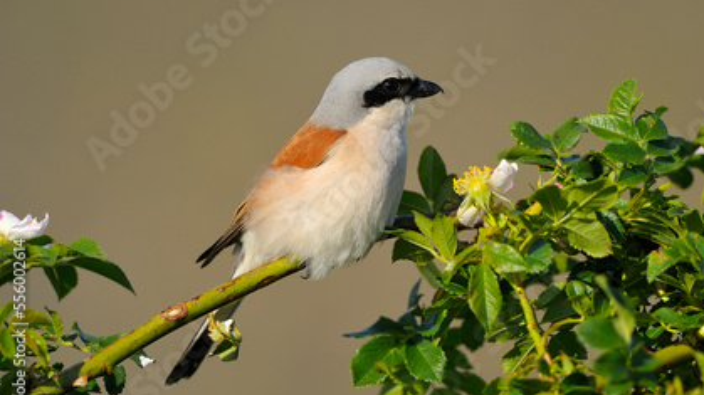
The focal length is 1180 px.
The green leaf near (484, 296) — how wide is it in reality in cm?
1.3 centimetres.

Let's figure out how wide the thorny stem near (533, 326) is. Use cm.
0.4 centimetres.

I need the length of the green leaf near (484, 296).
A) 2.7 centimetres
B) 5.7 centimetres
A)

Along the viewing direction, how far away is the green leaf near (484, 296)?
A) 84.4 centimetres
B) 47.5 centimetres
B)

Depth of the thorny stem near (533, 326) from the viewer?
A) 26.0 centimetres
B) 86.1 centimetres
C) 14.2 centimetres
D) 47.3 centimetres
D)

